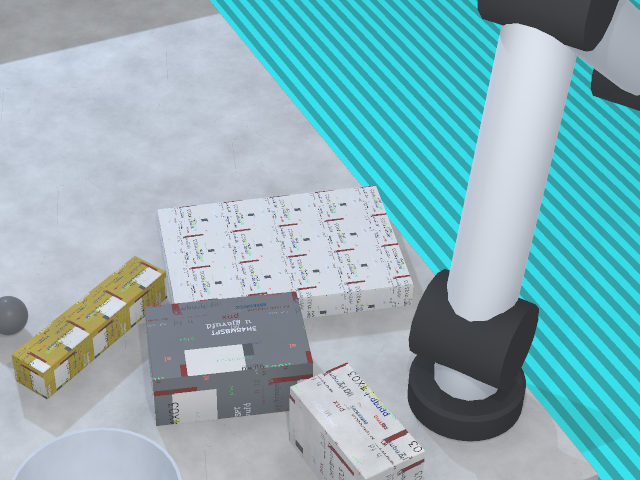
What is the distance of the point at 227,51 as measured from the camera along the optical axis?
1.819 meters

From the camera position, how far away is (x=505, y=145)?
1167mm

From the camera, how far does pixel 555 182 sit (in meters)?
2.660

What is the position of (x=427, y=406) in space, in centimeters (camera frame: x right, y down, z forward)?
(10.1, 15.7, 130.6)

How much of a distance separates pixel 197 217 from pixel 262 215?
0.071m

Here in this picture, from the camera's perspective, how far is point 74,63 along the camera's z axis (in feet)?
5.870

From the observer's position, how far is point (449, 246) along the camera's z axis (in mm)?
2509

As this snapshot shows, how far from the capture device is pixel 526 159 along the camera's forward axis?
117.0cm

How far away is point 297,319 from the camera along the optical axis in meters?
1.343

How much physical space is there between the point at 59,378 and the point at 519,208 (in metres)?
0.479

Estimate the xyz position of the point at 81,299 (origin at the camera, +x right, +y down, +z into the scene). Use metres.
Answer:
(-0.240, 0.060, 1.396)

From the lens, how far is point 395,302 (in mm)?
1450

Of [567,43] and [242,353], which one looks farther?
[242,353]

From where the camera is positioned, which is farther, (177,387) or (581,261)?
(581,261)

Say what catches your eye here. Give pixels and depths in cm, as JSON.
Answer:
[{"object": "ball", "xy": [12, 315], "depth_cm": 138.4}, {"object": "box", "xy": [226, 357], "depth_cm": 130.2}]

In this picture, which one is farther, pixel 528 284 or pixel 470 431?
pixel 528 284

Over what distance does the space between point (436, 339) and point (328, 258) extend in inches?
9.22

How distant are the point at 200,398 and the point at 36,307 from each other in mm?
240
